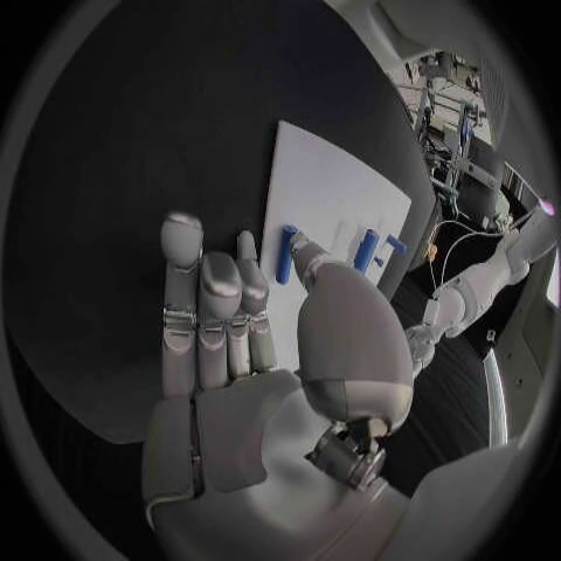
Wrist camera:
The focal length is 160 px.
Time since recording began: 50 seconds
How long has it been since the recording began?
It has been 50 seconds since the recording began.
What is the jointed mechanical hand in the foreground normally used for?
Gripping and handling objects
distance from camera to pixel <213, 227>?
4.9 in.
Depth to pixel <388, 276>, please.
17.8 in.
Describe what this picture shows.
A grey robotic hand reaches over a dark surface where a white board holds several blue pieces, with another robot arm and some cluttered equipment off to the right.
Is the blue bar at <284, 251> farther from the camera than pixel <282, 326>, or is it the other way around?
Pixel <282, 326>.
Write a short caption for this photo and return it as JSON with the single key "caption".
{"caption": "A grey robot hand over a dark table with a white board and blue pieces"}
